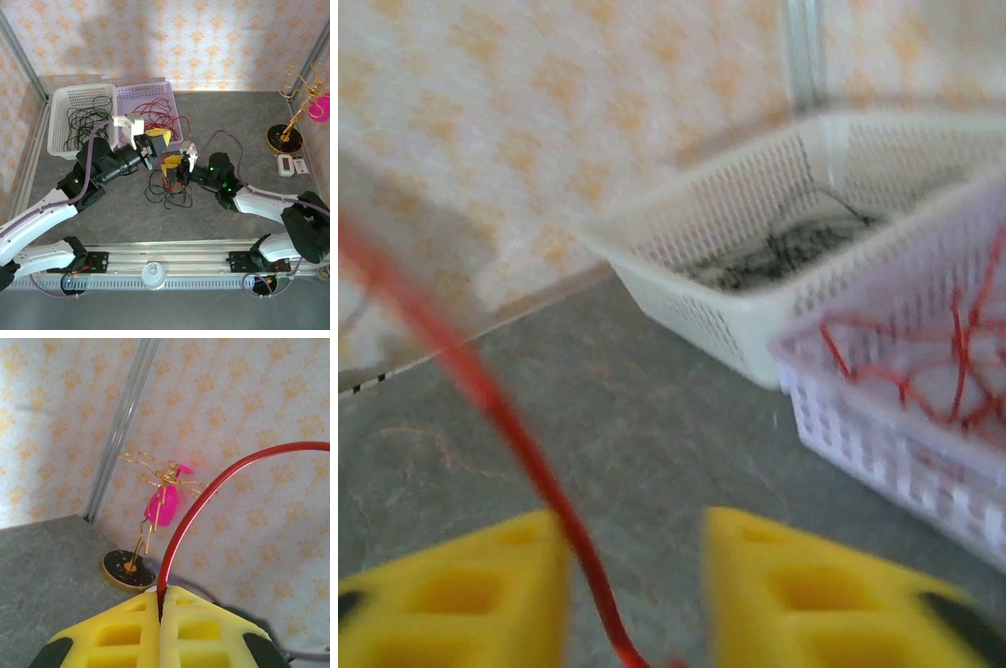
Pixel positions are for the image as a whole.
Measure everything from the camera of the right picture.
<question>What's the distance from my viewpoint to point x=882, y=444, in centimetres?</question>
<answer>28.6 centimetres.</answer>
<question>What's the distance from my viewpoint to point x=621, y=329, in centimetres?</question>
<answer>54.0 centimetres.</answer>
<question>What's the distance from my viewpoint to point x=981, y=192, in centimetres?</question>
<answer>39.7 centimetres.</answer>
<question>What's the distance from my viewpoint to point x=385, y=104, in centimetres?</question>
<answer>54.4 centimetres.</answer>
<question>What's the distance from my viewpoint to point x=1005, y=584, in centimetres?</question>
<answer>26.6 centimetres.</answer>
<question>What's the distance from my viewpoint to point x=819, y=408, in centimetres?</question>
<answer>31.8 centimetres.</answer>
